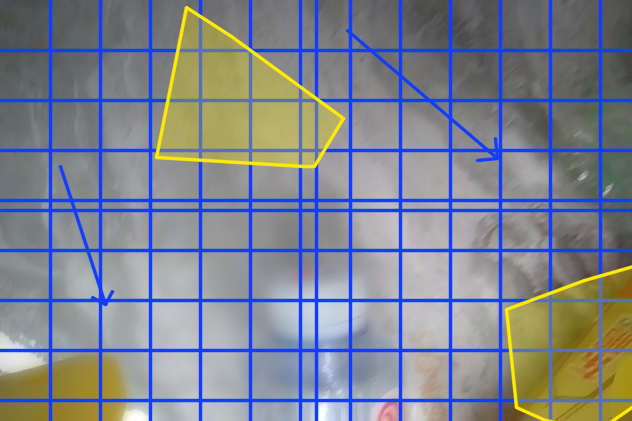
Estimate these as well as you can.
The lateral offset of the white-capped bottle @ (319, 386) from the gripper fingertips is 1.4 cm left.
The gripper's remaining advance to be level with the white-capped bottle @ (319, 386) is 4.0 cm.
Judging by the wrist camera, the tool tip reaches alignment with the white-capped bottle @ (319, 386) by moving down.
